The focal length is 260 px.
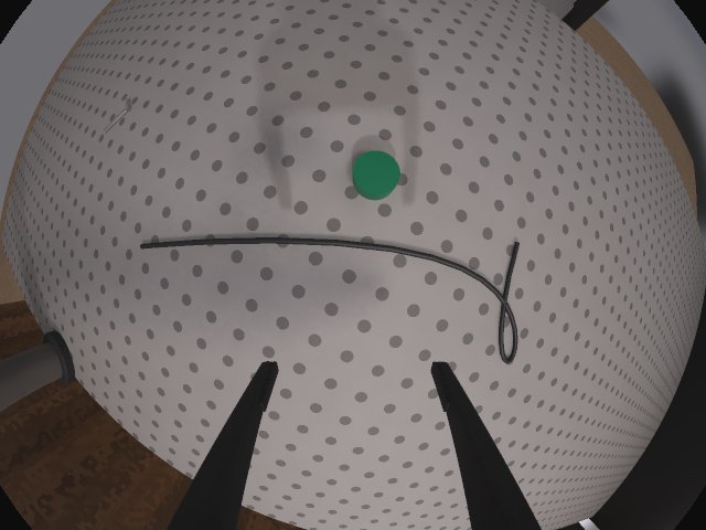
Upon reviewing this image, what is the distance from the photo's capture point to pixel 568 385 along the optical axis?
229 millimetres

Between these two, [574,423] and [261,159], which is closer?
[261,159]

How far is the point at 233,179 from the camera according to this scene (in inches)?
8.21

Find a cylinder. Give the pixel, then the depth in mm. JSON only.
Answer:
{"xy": [375, 175], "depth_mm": 193}

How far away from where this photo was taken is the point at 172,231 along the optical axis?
20.8 centimetres

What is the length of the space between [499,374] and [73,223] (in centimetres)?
56.3

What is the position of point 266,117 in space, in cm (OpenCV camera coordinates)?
(-8.1, -13.9, 20.7)

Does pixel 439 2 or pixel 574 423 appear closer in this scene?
pixel 439 2

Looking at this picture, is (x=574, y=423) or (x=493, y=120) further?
(x=574, y=423)

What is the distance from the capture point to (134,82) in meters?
0.196

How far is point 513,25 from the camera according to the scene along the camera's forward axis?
0.209m

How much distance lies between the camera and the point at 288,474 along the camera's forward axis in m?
0.222

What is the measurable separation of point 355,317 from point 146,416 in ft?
1.000

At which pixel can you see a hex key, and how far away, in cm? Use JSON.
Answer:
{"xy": [119, 116], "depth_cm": 19.4}

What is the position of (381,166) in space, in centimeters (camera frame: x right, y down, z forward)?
(2.2, -7.7, 19.2)

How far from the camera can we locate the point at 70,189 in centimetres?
19.8

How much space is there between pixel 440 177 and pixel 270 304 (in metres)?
0.187

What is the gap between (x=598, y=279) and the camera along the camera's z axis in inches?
8.86

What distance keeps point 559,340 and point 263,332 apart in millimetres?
323
